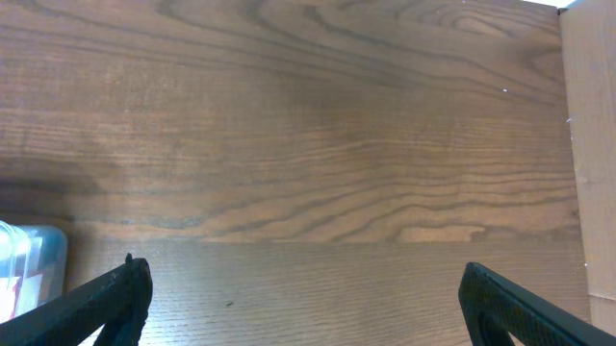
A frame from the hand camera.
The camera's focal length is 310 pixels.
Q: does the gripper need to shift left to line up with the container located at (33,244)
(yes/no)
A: yes
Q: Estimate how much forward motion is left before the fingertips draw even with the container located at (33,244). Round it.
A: 5 inches
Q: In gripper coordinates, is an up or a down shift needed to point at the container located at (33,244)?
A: down
